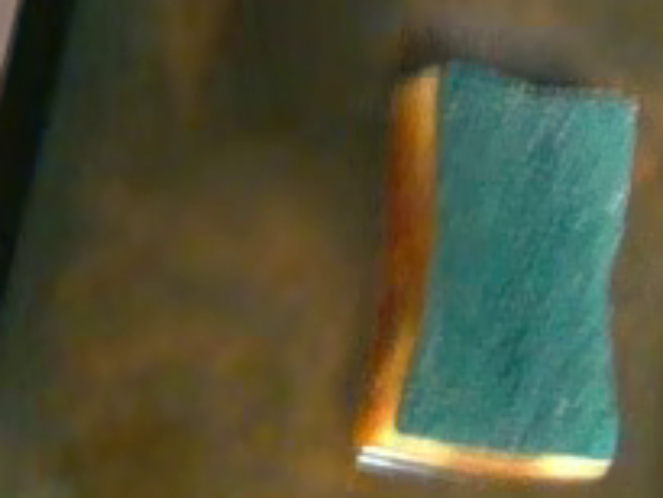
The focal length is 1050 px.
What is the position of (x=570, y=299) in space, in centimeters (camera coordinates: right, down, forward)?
(5.4, 1.2, 24.2)

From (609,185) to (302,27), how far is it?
8.6 cm

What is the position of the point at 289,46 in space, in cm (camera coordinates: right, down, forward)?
(-1.1, -5.1, 27.0)

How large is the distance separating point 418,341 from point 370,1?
95mm

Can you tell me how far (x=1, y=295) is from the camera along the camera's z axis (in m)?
0.240

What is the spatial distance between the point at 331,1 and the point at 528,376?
109 millimetres

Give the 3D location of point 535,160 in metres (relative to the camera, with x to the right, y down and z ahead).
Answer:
(0.046, -0.020, 0.247)

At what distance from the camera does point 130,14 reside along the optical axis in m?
0.263

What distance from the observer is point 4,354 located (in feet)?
0.789

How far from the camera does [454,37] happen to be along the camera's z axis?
0.916 feet

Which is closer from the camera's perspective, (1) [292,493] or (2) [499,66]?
(1) [292,493]

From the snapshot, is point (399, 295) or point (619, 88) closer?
point (399, 295)

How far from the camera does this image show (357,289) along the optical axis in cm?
26.1

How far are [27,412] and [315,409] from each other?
2.68 inches

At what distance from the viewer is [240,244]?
257 millimetres

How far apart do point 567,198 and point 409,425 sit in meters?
0.065

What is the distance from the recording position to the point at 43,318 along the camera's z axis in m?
0.244

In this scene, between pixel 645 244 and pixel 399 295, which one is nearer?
pixel 399 295

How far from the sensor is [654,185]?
0.282 meters

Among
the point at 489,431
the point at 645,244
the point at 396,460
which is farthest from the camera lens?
the point at 645,244

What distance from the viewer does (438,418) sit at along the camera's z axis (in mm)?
230

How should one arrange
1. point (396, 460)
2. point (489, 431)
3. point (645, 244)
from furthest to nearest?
point (645, 244)
point (396, 460)
point (489, 431)

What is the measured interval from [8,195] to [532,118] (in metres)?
0.121
